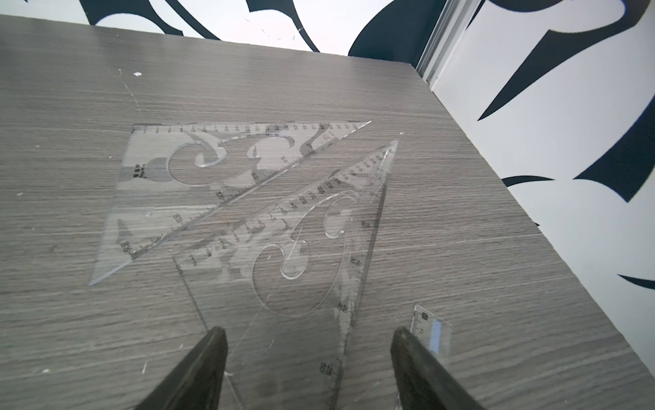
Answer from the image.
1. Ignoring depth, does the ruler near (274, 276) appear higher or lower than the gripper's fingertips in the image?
higher
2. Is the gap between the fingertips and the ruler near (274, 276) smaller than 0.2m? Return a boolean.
true
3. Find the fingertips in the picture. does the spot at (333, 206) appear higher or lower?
higher
